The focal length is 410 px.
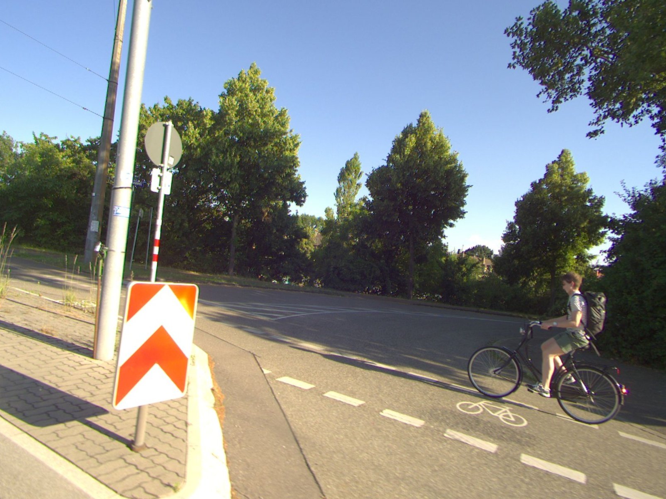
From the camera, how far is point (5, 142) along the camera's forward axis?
2670cm

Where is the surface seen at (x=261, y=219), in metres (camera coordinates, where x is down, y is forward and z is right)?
(-1.94, 27.71, -4.87)

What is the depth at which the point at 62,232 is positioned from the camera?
2281 centimetres

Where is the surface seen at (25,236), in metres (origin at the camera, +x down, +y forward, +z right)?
(-0.76, 24.65, -19.06)

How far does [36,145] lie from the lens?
2517 cm

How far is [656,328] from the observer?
1043 centimetres

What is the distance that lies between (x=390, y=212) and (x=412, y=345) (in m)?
16.8

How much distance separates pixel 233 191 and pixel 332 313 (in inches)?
404

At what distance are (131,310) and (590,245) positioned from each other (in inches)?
1330

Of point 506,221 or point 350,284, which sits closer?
point 350,284

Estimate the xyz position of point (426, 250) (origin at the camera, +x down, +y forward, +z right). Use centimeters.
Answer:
(9, 2953, 659)

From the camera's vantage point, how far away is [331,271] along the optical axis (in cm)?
2595

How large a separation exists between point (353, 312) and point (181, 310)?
6.96 m

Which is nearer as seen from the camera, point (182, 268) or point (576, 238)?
point (182, 268)

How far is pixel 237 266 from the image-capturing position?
29516 mm

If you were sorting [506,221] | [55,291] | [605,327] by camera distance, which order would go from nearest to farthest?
[605,327] → [55,291] → [506,221]

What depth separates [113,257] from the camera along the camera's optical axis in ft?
13.9

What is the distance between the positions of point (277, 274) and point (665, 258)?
25.9 metres

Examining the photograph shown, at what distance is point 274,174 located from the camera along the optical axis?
21.8 meters

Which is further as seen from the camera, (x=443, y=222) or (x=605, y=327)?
(x=443, y=222)

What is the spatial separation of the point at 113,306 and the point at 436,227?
28.0 metres

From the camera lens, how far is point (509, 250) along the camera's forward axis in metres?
33.0

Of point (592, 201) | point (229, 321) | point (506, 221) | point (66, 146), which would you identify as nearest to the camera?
point (229, 321)
